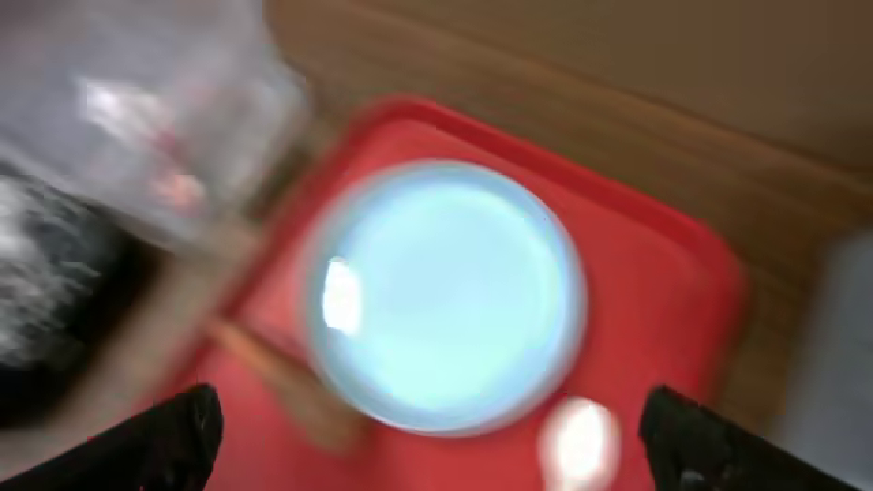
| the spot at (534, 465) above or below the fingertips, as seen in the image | Below. |
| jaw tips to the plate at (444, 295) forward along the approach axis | 19.4 centimetres. |
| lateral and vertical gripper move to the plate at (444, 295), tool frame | 0.7 centimetres to the right, 8.9 centimetres down. |
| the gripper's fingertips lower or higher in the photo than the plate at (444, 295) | Lower. |
